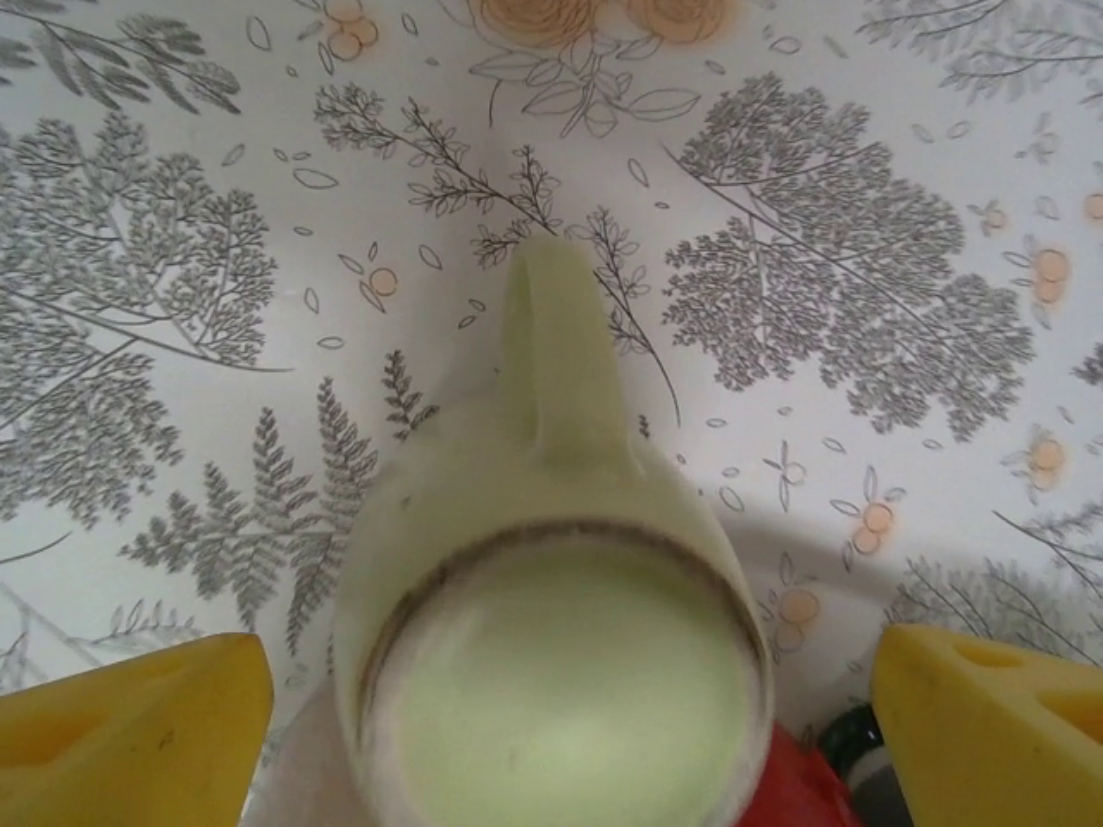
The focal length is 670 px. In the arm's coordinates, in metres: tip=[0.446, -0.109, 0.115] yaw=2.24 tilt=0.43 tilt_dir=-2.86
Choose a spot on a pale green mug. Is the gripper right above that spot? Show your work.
Pale green mug: pixel (560, 691)
Spot straight below the gripper: (570, 660)
Error right in the picture ≈ -0.002 m
Error up in the picture ≈ -0.002 m
Picture right, in the arm's axes = (cos(yaw), sin(yaw)) = (cos(2.24), sin(2.24)) = (-0.620, 0.784)
Picture up, in the arm's axes = (-sin(yaw), cos(yaw)) = (-0.784, -0.620)
Move = error right * picture right + error up * picture up = -0.002 * (-0.620, 0.784) + (-0.002) * (-0.784, -0.620) = (0.003, 0.000) m
Goal = tip + move = (0.446, -0.109) + (0.003, 0.000) = (0.449, -0.109) m
Distance to move = sqrt(0.003^2 + 0.000^2) = 0.003 m
Lined up (within 0.02 m)? 0.003 < 0.02, so yes
